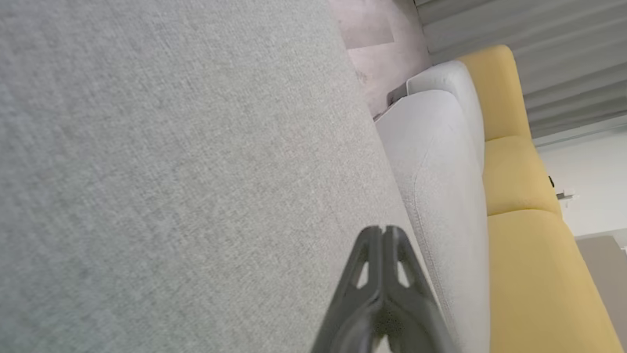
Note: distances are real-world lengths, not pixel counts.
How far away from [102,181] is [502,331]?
3.547ft

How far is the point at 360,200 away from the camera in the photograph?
0.302m

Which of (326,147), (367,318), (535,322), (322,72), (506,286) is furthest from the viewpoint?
(506,286)

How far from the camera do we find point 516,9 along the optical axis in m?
3.031

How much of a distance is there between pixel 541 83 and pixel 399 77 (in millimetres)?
1821

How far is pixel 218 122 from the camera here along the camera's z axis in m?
0.190

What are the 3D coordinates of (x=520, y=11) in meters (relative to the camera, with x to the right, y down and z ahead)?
(1.712, -1.385, 3.025)

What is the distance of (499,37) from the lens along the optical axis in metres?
3.147

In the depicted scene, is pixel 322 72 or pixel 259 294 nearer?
pixel 259 294

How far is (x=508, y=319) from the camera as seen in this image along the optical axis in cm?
97.8

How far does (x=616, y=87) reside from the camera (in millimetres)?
2917

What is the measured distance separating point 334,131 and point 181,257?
17.2cm

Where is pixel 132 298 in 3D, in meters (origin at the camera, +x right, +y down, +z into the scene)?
(-0.060, 0.041, 0.135)

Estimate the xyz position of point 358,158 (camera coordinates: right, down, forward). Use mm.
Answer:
(39, -15, 327)

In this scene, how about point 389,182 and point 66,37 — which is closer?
point 66,37

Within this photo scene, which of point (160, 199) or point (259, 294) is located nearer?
point (160, 199)

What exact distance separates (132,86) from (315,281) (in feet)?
0.428

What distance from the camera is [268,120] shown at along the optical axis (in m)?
0.225

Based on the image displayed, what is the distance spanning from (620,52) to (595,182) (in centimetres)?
152.2

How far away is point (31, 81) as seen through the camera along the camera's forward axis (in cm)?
12.9

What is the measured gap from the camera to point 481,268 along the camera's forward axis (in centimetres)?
92.5

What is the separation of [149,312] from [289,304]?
74 millimetres

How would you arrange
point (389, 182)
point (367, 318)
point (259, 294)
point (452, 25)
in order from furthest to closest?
point (452, 25) > point (389, 182) > point (259, 294) > point (367, 318)
